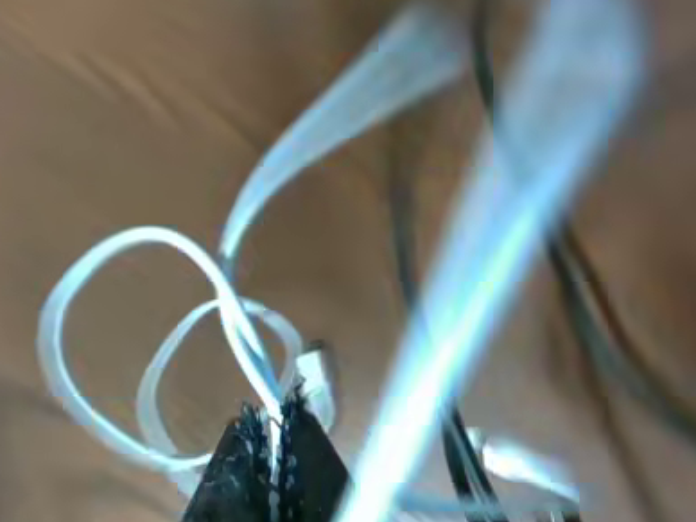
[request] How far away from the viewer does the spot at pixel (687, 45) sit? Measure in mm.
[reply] 270 millimeters
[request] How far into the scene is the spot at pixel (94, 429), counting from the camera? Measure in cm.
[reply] 32.8 centimeters
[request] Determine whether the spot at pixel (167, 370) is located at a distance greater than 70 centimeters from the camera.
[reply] No
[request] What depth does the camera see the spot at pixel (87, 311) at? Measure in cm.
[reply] 35.6 centimeters
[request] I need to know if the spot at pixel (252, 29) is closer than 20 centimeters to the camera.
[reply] No
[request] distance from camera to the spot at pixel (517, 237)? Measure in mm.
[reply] 273 millimeters
